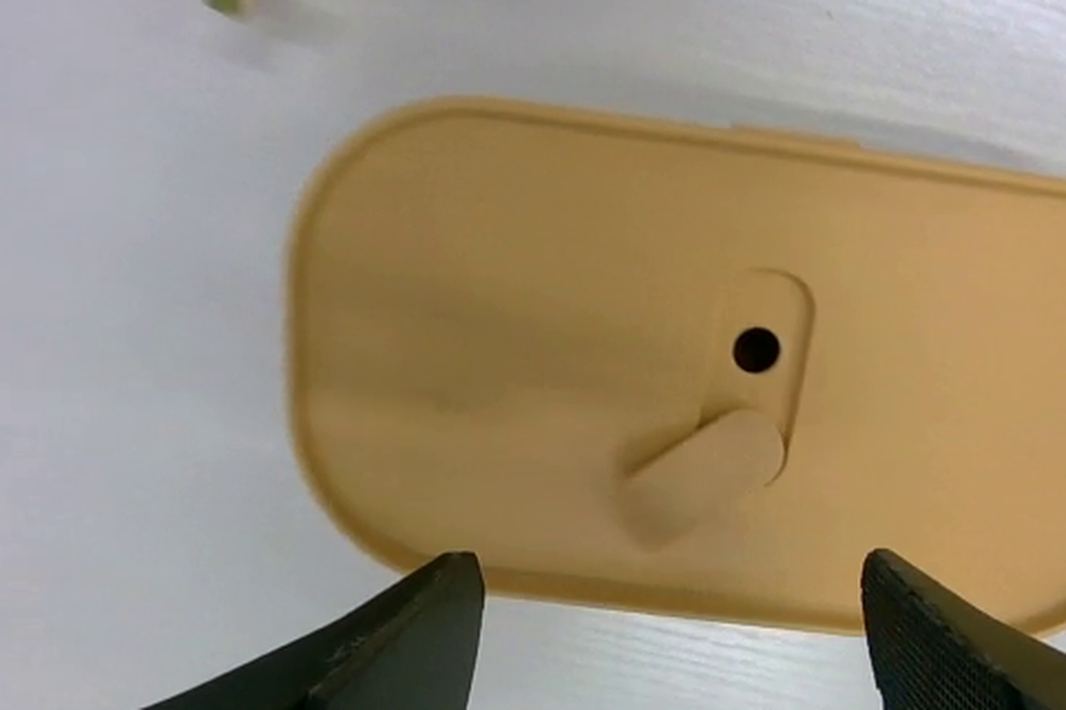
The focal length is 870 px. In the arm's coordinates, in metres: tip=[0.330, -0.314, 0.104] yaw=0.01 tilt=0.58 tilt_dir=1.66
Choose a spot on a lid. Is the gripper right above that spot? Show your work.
Lid: pixel (655, 366)
Spot straight below the gripper: (676, 497)
Offset right in the image ≈ -0.004 m
Offset up in the image ≈ 0.029 m
Image right, in the arm's axes = (cos(yaw), sin(yaw)) = (cos(0.01), sin(0.01)) = (1.000, 0.010)
Image up, in the arm's axes = (-sin(yaw), cos(yaw)) = (-0.010, 1.000)
Move = offset right × image right + offset up × image up = -0.004 × (1.000, 0.010) + 0.029 × (-0.010, 1.000) = (-0.004, 0.029) m
Goal = tip + move = (0.330, -0.314) + (-0.004, 0.029) = (0.326, -0.285) m
Length of the move = √((-0.004)² + 0.029²) = 0.029 m
Lined up (within 0.02 m)? 0.029 ≥ 0.02, so no
